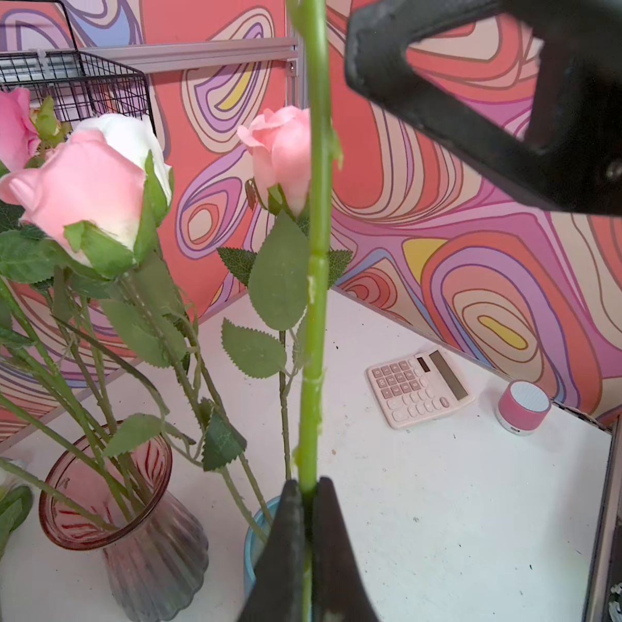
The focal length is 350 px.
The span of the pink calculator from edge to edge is 14.7 cm.
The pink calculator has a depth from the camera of 58.9 cm.
